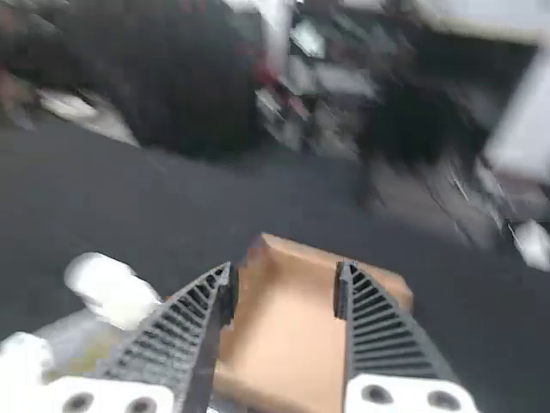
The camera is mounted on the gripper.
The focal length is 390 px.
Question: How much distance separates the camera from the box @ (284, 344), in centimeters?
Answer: 36.6

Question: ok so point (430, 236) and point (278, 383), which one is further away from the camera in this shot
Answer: point (430, 236)

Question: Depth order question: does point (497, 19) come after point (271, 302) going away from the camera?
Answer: Yep

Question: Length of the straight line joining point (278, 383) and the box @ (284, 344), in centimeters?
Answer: 3.5

